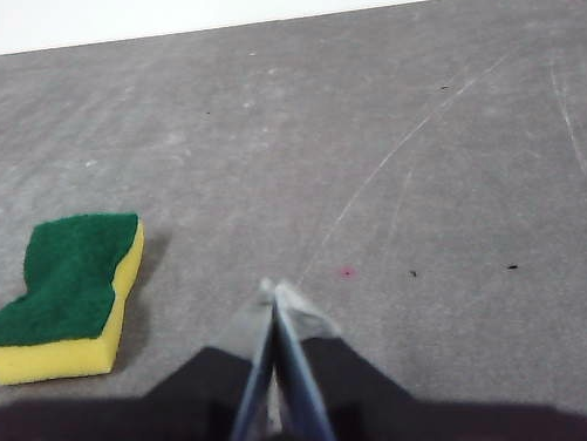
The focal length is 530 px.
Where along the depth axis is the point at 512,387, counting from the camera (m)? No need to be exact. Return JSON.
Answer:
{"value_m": 0.24}
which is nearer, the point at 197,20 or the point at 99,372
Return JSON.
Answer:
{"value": "point at 99,372"}
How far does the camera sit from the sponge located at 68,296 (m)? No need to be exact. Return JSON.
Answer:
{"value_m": 0.28}
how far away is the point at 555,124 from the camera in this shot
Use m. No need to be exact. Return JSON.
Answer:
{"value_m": 0.41}
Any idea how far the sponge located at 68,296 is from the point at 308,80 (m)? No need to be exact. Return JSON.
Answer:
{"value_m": 0.36}
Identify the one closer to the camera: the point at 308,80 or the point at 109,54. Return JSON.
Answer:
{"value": "point at 308,80"}
